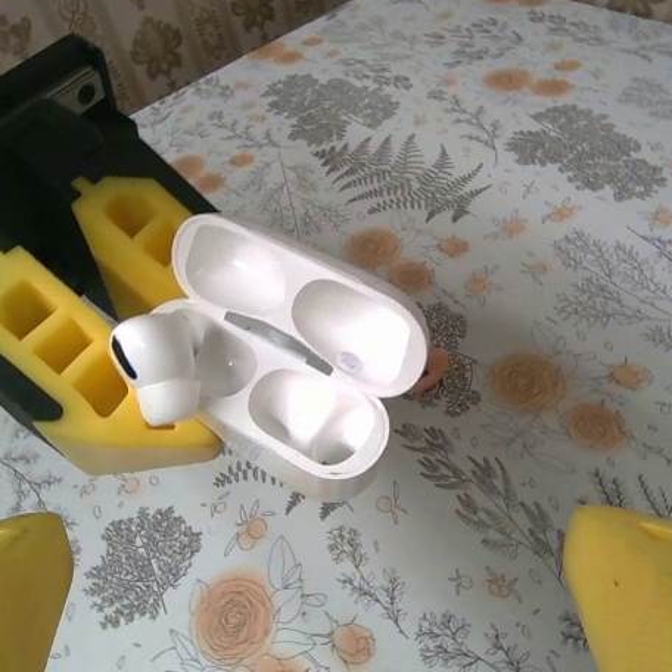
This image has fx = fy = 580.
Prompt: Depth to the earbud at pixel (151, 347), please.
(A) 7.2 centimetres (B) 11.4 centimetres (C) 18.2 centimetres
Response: B

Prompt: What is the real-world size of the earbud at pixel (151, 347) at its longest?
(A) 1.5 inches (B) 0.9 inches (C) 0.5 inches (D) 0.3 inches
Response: B

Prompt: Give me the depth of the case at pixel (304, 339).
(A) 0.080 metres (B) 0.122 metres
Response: B

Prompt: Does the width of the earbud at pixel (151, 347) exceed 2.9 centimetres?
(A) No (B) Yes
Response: A

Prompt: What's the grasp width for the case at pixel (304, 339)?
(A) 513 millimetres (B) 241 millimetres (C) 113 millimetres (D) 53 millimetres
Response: D

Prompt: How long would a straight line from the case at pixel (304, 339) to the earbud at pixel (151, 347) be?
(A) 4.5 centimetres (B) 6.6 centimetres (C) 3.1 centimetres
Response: C

